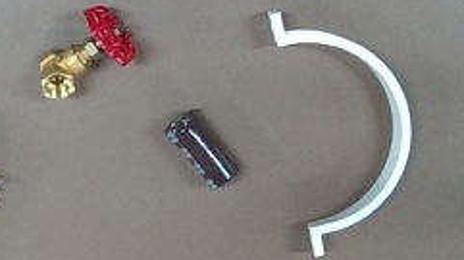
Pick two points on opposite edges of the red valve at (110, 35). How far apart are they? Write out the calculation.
Real span ≈ 4.8 cm
Edges: (90, 9), (130, 61)
Span in pixels = √((130 - 90)² + (61 - 9)²) = 66 px
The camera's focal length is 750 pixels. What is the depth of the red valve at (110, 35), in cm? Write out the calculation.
Distance = focal length · real span / span in pixels = 750 · 4.8 / 66 = 54.5 cm
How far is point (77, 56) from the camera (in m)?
0.563
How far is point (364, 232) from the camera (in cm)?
62.3
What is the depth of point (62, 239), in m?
0.631
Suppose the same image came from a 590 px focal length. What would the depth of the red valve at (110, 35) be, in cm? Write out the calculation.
Distance = focal length · real span / span in pixels = 590 · 4.8 / 66 = 42.9 cm
